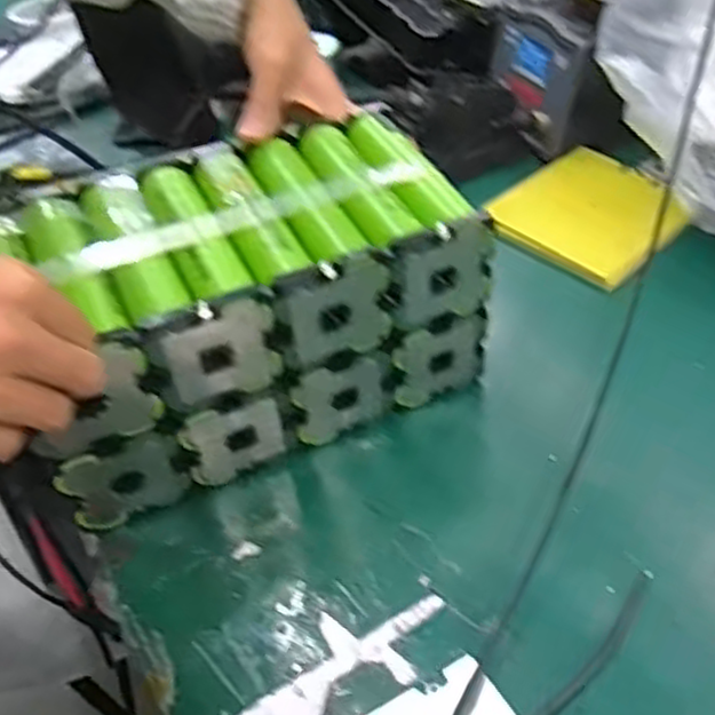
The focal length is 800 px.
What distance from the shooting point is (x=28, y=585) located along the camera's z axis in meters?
0.725

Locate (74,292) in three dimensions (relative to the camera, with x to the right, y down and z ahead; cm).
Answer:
(-14.0, -2.9, 43.3)

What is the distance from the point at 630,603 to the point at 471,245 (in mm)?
221

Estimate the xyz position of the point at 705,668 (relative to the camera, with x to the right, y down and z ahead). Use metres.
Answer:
(0.181, 0.162, 0.383)

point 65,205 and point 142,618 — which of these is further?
point 65,205

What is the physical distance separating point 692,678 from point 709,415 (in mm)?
193

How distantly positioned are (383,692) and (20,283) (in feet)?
0.829

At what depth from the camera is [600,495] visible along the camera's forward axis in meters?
0.478

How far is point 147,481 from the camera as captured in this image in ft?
1.573

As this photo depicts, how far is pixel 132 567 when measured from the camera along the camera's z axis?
1.527 feet

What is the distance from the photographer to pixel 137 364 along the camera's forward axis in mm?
422

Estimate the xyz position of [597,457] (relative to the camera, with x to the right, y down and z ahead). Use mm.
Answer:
(156, 66, 500)

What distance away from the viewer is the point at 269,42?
1.794 ft

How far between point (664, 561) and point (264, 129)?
361 millimetres

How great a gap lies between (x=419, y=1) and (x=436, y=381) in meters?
0.536

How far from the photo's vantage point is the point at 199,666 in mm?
415

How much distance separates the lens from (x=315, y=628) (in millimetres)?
425

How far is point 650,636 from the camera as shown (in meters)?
0.400

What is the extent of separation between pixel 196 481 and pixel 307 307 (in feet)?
0.437
